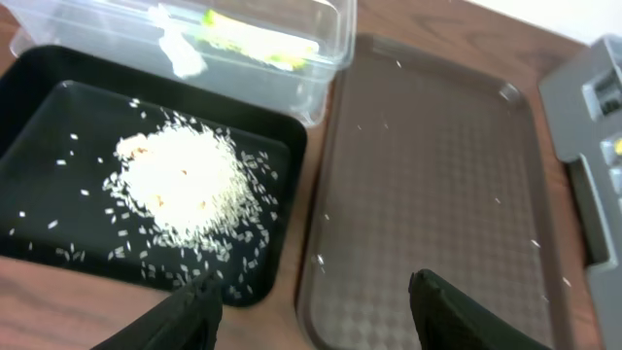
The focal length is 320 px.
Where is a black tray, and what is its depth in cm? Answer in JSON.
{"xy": [68, 91], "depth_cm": 32.0}
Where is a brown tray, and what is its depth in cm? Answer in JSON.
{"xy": [431, 199], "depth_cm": 37.4}
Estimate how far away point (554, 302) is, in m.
0.356
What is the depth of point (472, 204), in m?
0.387
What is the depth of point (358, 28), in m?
0.465
